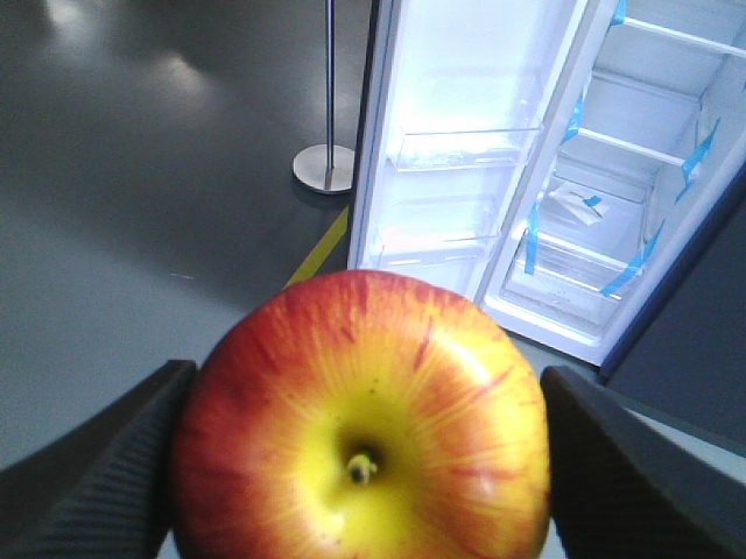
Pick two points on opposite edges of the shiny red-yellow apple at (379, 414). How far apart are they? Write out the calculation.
Physical size ≈ 6.3 cm
Endpoints: (182, 414), (544, 414)
Size in pixels = 544 - 182 = 362 px
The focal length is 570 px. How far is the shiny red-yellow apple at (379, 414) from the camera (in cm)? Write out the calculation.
Depth = focal length × physical size / size in pixels = 570 × 6.3 / 362 = 9.9 cm
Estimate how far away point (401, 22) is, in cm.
89.0
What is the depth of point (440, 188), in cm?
118.5
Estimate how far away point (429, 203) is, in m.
1.21
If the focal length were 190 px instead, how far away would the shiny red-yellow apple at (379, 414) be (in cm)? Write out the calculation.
Depth = focal length × physical size / size in pixels = 190 × 6.3 / 362 = 3.3 cm
